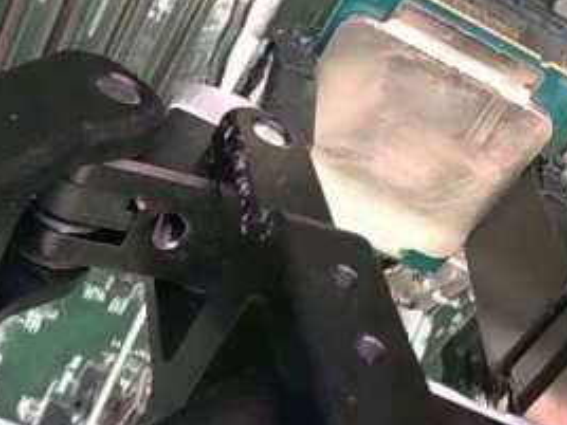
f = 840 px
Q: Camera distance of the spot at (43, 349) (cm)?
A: Estimated at 22.1 cm.
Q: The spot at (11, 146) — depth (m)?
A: The depth is 0.088 m.
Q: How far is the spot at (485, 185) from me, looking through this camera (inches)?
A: It's about 5.9 in away.
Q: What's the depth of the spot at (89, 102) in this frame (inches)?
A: I'd estimate 4.0 in.
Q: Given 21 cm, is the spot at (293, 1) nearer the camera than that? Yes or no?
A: yes
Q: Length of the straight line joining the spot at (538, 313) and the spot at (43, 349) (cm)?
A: That's roughly 13.9 cm.
